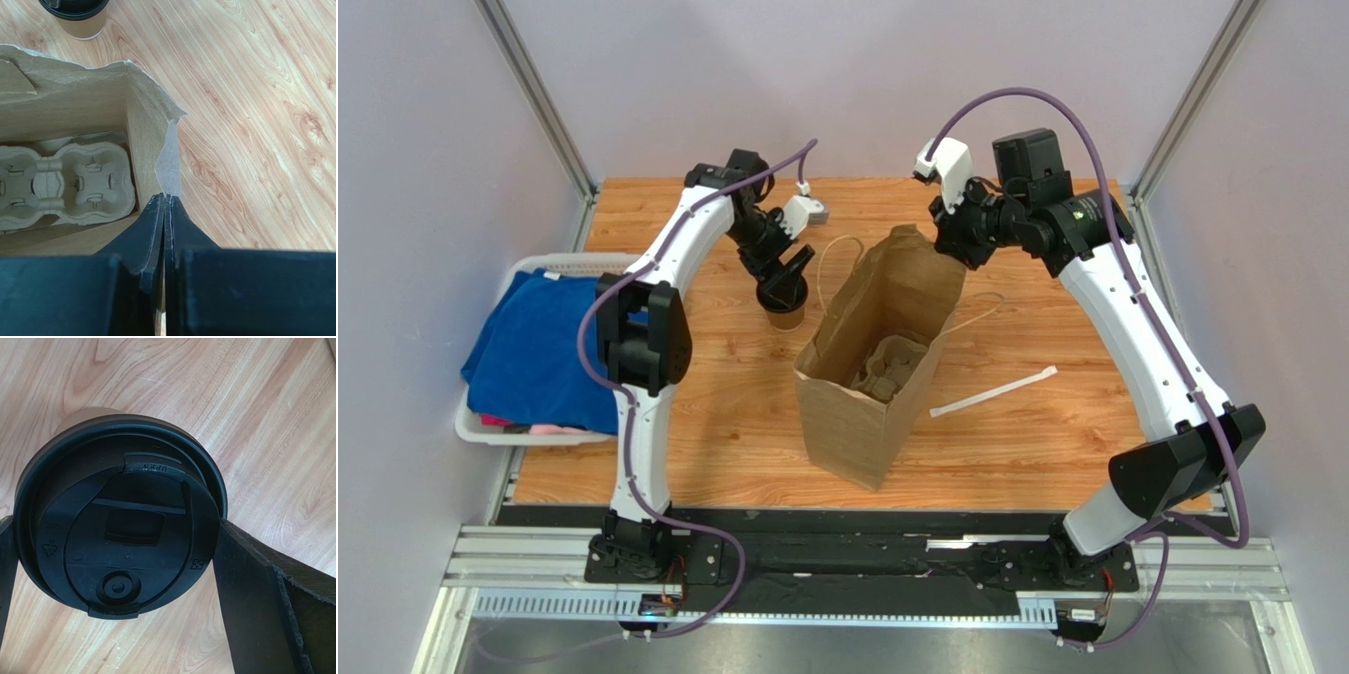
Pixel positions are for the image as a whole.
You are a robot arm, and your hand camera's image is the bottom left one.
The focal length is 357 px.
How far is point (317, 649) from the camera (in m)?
0.07
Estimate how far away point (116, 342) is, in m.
0.20
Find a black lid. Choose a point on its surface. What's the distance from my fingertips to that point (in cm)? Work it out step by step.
Where the fingertips would meet: at (117, 530), depth ~ 14.9 cm
Black lid: at (121, 518), depth ~ 12.5 cm
Forward = object depth - fingertip depth = 12.5 - 14.9 = -2.4 cm
Right of the fingertips ~ 0.2 cm
Down from the fingertips ~ -0.7 cm
Total distance = sqrt(forward**2 + right**2 + down**2) = sqrt((-2.4)**2 + 0.2**2 + (-0.7)**2) = 2.5 cm
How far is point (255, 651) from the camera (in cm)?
10.2
